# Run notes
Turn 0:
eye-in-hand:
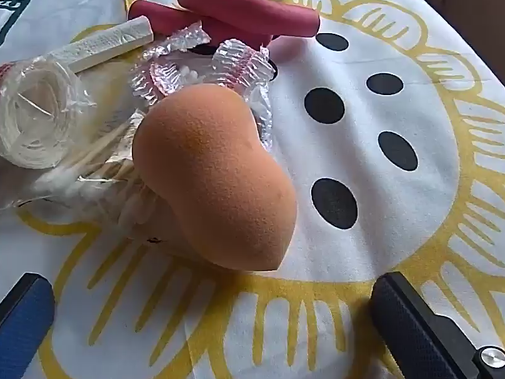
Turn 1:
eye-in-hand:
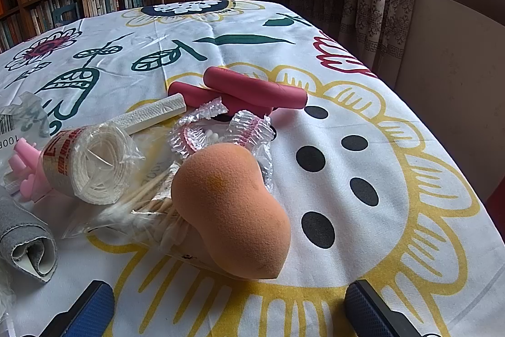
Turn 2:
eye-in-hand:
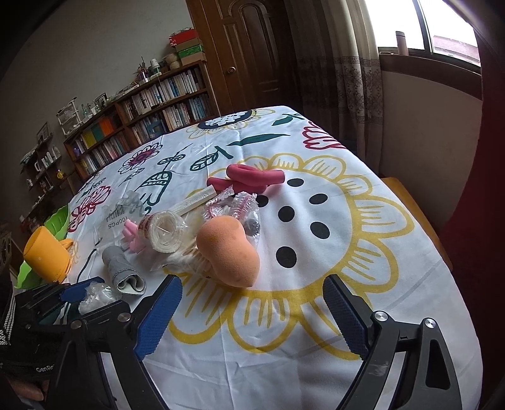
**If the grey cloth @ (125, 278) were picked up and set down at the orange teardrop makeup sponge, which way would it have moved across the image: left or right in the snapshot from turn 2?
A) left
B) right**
B) right

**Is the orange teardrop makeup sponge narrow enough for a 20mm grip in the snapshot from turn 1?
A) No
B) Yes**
A) No

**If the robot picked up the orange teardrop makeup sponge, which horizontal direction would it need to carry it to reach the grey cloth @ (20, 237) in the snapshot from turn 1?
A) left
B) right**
A) left

